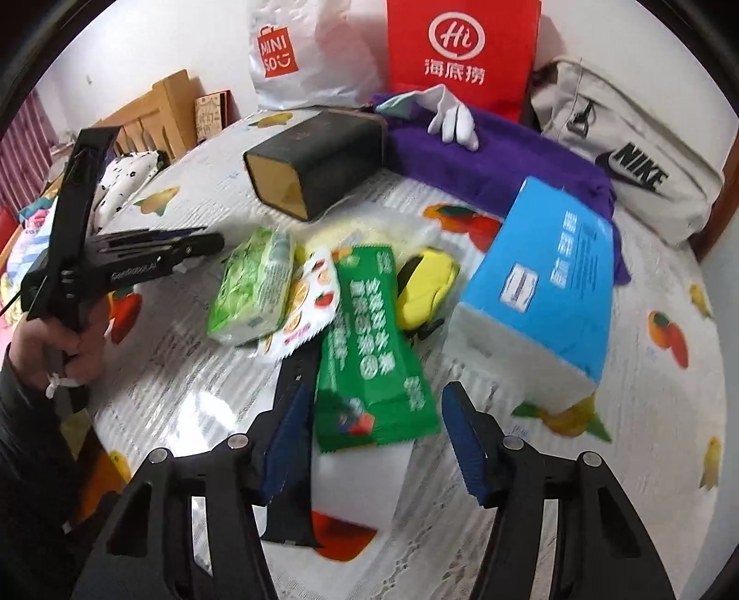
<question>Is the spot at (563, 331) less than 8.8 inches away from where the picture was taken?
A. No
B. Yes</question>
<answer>B</answer>
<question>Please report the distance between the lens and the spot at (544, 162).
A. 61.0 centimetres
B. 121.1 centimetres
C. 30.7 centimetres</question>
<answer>C</answer>
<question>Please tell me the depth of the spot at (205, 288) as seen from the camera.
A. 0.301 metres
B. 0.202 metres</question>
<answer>B</answer>
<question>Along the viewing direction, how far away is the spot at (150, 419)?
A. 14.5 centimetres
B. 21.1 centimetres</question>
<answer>A</answer>
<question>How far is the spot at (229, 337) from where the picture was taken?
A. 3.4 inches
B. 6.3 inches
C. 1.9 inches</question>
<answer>B</answer>
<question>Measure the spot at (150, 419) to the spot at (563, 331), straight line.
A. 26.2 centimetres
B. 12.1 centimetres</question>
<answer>A</answer>
